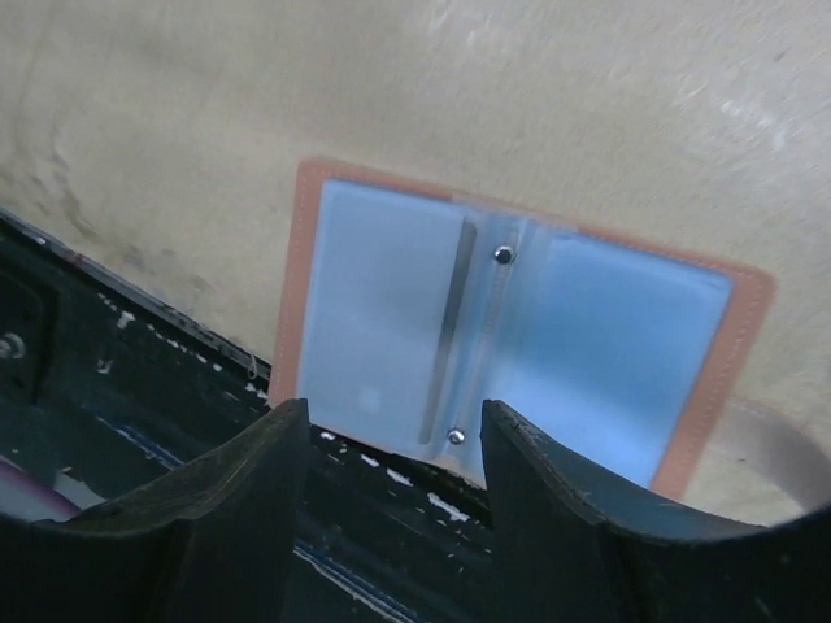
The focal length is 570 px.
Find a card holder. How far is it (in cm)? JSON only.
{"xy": [464, 301], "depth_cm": 19.4}
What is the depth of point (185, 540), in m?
0.062
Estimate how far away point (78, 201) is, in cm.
25.3
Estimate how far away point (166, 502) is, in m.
0.076
